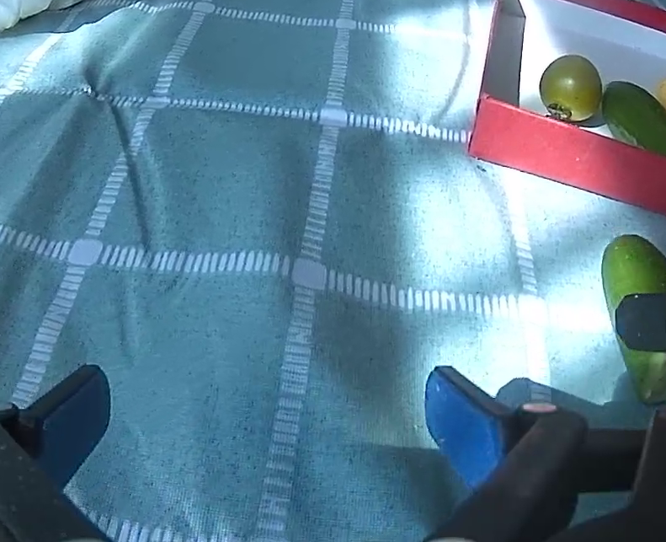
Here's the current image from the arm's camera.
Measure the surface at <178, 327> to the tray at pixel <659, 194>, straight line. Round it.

That's roughly 23 cm.

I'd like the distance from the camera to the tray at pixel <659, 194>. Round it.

About 27 cm from the camera.

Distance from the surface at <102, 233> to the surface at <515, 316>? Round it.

About 17 cm apart.

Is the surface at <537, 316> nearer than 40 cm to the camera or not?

yes

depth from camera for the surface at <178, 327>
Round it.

It's roughly 22 cm from the lens.

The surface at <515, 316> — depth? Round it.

Maybe 24 cm.

